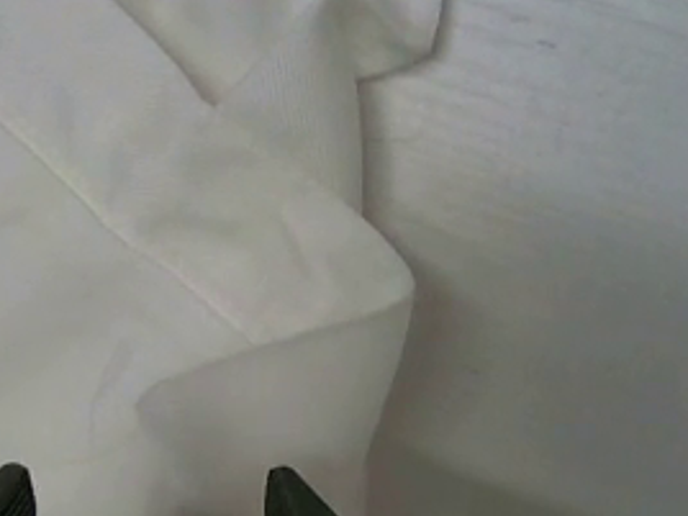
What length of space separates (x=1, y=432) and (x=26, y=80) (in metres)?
0.078

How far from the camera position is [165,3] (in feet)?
0.695

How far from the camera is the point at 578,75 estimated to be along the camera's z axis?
0.196 m

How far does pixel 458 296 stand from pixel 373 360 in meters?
0.029

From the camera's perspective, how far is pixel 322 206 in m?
0.197

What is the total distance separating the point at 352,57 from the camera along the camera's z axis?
0.203 m

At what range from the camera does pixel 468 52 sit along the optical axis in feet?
0.657

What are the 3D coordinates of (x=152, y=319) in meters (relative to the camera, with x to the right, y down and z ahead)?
(-0.040, 0.013, 0.210)

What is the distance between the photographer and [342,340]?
0.601 feet

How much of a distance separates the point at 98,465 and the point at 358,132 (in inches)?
3.33

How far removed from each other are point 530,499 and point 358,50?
0.317ft

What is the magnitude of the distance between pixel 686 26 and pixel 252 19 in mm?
80

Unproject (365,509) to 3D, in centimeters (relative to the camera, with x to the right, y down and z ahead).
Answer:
(0.5, 5.4, 21.7)

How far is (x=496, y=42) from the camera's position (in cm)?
19.9

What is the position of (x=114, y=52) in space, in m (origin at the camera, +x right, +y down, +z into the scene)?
(-0.048, -0.042, 0.209)

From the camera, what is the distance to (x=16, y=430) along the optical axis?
0.215 m

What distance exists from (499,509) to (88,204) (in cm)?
10.8

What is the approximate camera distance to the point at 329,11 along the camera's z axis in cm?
20.1
